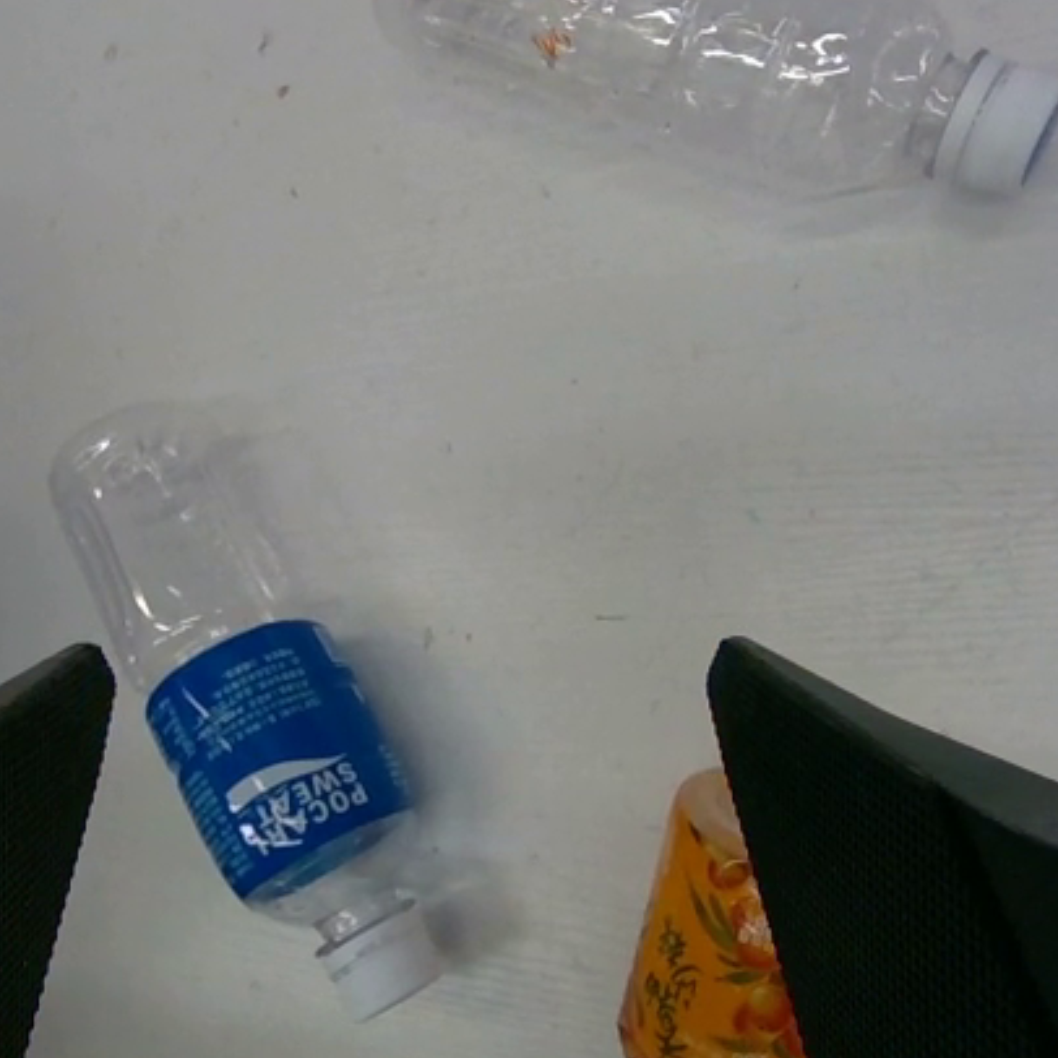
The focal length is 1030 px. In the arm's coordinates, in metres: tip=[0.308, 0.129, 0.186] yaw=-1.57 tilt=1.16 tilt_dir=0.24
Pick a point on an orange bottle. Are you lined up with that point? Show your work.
Orange bottle: at (712, 986)
Spot straight below the gripper: (700, 694)
Offset right in the image: about 0.015 m
Offset up in the image: about -0.066 m
Image right, in the arm's axes = (cos(yaw), sin(yaw)) = (cos(-1.57), sin(-1.57)) = (0.001, -1.000)
Image up, in the arm's axes = (-sin(yaw), cos(yaw)) = (1.000, 0.001)
Move = offset right * image right + offset up * image up = 0.015 * (0.001, -1.000) + (-0.066) * (1.000, 0.001) = (-0.066, -0.015) m
Target = tip + move = (0.308, 0.129) + (-0.066, -0.015) = (0.242, 0.114) m
Length of the move = sqrt((-0.066)^2 + (-0.015)^2) = 0.068 m
Lined up (within 0.02 m)? 0.068 >= 0.02, so no
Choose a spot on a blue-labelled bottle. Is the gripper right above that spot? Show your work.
Blue-labelled bottle: at (256, 751)
Spot straight below the gripper: (700, 694)
Offset right in the image: about -0.113 m
Offset up in the image: about -0.016 m
Image right, in the arm's axes = (cos(yaw), sin(yaw)) = (cos(-1.57), sin(-1.57)) = (0.001, -1.000)
Image up, in the arm's axes = (-sin(yaw), cos(yaw)) = (1.000, 0.001)
Move = offset right * image right + offset up * image up = -0.113 * (0.001, -1.000) + (-0.016) * (1.000, 0.001) = (-0.016, 0.113) m
Target = tip + move = (0.308, 0.129) + (-0.016, 0.113) = (0.292, 0.242) m
Length of the move = sqrt((-0.016)^2 + 0.113^2) = 0.114 m
Lined up (within 0.02 m)? 0.114 >= 0.02, so no
